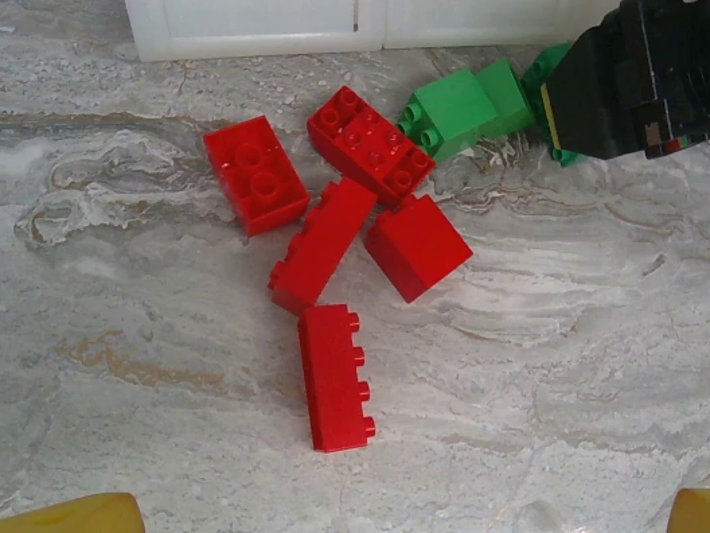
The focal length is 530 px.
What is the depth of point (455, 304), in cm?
28.8
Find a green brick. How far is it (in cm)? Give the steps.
Location: (447, 115)
Opposite edges: (412, 138), (485, 92)
Apparent span = sqrt((485 - 412)^2 + (138 - 92)^2) = 86 px
Physical span: about 4.6 cm
Depth = focal length * physical span / apparent span = 530 * 4.6 / 86 = 28.3 cm
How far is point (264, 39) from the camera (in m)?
0.26
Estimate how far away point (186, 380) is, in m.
0.24
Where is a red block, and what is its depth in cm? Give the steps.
Location: (264, 189)
Opposite edges: (233, 127), (282, 224)
Apparent span = sqrt((282 - 233)^2 + (224 - 127)^2) = 109 px
Physical span: about 5.1 cm
Depth = focal length * physical span / apparent span = 530 * 5.1 / 109 = 24.8 cm
